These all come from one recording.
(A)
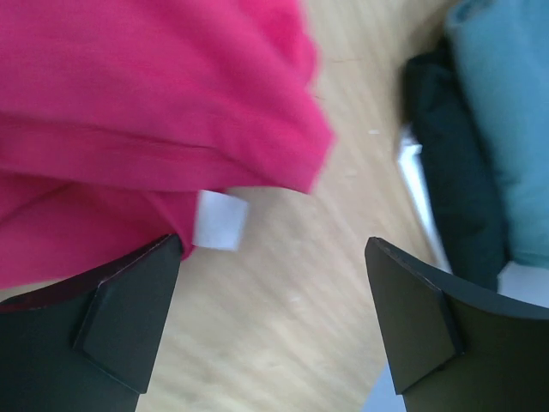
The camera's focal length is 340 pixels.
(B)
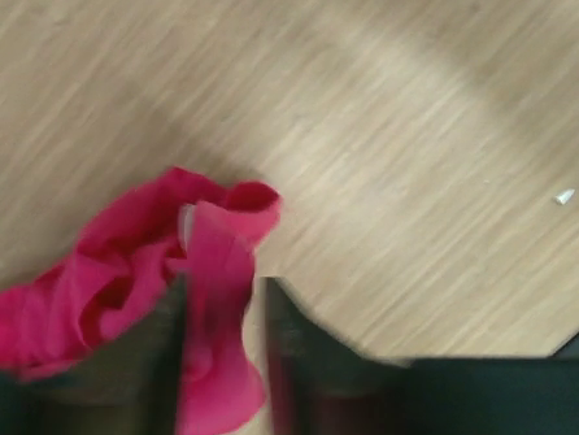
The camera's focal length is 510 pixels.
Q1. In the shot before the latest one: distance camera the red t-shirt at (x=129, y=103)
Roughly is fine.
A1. 0.13 meters

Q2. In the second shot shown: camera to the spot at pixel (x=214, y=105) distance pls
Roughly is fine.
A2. 0.37 meters

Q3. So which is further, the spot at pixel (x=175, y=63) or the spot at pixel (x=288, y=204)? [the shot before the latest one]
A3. The spot at pixel (x=288, y=204)

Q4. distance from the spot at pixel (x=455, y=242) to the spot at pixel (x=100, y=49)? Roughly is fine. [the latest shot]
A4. 0.30 meters

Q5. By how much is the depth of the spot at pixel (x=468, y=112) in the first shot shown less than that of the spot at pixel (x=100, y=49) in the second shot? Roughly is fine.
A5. 0.11 meters

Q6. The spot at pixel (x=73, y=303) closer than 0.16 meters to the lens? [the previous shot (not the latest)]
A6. Yes

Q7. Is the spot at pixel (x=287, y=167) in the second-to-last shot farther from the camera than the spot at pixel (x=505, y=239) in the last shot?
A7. No

